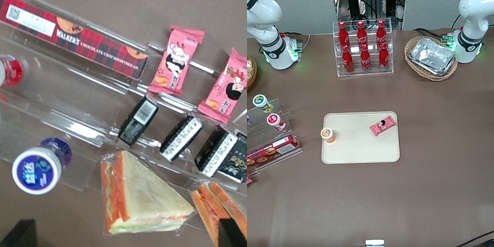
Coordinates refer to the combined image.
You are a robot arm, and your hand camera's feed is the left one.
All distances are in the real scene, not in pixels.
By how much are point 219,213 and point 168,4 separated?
0.38 meters

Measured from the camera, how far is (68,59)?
57.2cm

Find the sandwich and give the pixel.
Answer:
(233,216)

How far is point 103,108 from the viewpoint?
1.921 ft

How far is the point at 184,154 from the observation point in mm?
559

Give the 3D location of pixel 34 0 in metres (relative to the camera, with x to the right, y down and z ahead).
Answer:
(-0.159, -0.223, 0.568)

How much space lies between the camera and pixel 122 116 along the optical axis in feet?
1.92

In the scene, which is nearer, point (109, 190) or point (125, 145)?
point (109, 190)

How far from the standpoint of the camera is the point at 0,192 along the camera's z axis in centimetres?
64.0

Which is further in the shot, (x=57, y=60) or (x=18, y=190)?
(x=18, y=190)

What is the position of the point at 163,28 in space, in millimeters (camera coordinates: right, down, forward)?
(73, -176, 566)

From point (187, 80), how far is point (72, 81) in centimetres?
21.4

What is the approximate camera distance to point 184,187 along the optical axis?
1.781ft

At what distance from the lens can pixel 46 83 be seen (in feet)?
1.92

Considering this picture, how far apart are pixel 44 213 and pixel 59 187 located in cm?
6.4

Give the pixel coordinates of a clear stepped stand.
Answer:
(90, 127)

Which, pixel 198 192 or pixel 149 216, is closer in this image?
pixel 149 216

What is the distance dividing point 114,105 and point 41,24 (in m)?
0.19

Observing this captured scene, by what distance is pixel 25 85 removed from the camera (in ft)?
1.93
